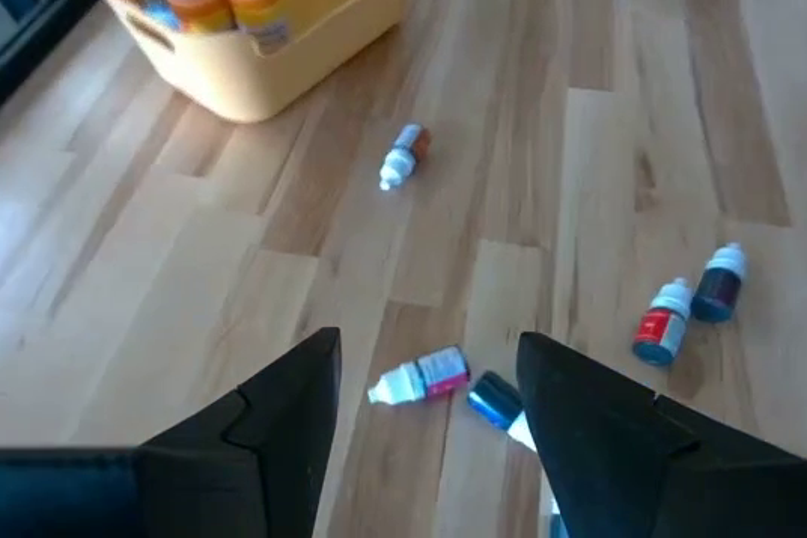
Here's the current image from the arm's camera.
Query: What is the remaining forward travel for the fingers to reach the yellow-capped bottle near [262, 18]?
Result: 23.7 cm
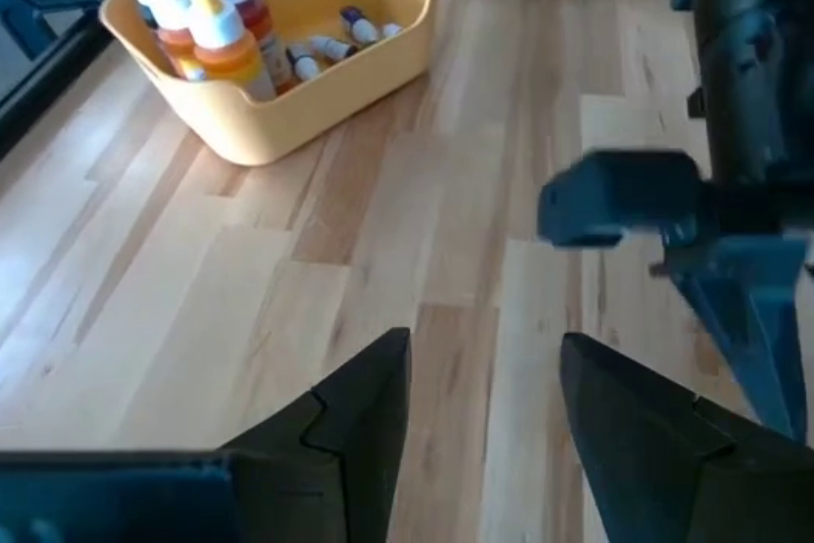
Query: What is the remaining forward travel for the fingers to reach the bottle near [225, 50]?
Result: 20.8 cm
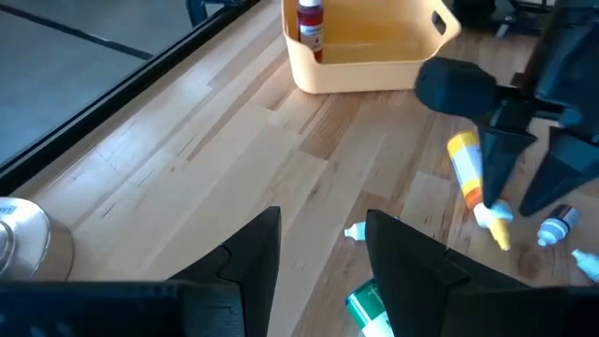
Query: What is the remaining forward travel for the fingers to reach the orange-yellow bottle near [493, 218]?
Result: 12.9 cm
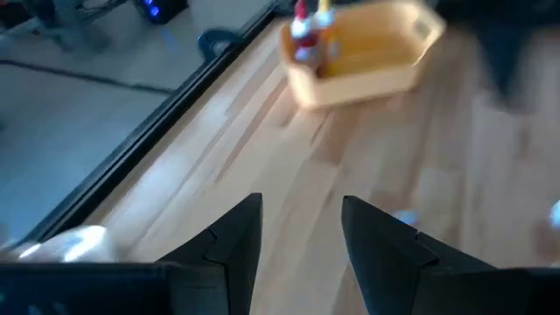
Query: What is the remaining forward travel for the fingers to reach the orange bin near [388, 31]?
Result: 39.4 cm
